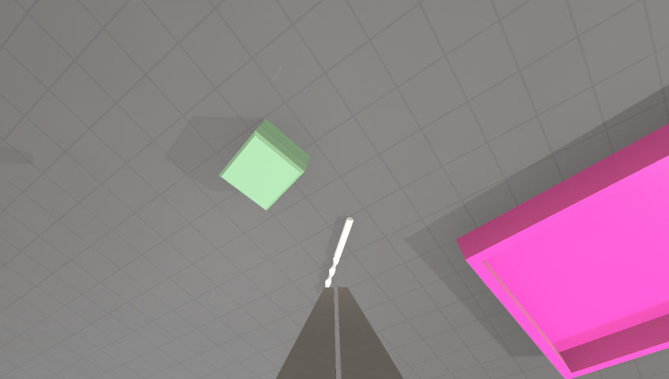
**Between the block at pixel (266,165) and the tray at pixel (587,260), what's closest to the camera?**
block

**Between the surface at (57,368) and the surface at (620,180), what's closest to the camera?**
surface at (620,180)

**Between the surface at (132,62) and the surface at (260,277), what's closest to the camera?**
surface at (132,62)

